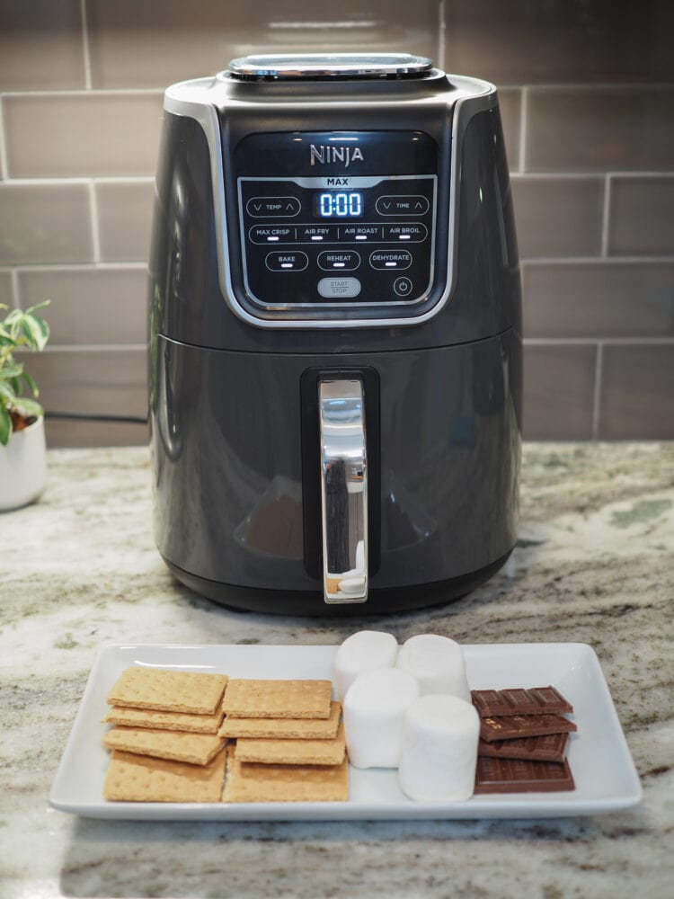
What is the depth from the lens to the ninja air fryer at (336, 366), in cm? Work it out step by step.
Opposite edges: (336, 52), (336, 613)
Physical size parallel to the image plane ≈ 35.8 cm
Size in the image = 613 - 52 = 561 px
Focal length ≈ 1070 px
Distance = focal length · physical size / size in the image = 1070 · 35.8 / 561 = 68.3 cm
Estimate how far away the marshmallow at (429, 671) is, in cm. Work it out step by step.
Opposite edges: (396, 666), (465, 667)
Physical size parallel to the image plane ≈ 4.1 cm
Size in the image = √((465 - 396)² + (667 - 666)²) = 69 px
Distance = focal length · physical size / size in the image = 1070 · 4.1 / 69 = 63.6 cm
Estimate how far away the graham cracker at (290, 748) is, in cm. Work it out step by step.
Opposite edges: (237, 760), (345, 744)
Physical size parallel to the image plane ≈ 6.0 cm
Size in the image = √((345 - 237)² + (760 - 744)²) = 109 px
Distance = focal length · physical size / size in the image = 1070 · 6.0 / 109 = 58.9 cm
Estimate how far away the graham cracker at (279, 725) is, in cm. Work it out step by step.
Opposite edges: (221, 725), (340, 720)
Physical size parallel to the image plane ≈ 6.8 cm
Size in the image = √((340 - 221)² + (725 - 720)²) = 119 px
Distance = focal length · physical size / size in the image = 1070 · 6.8 / 119 = 61.1 cm
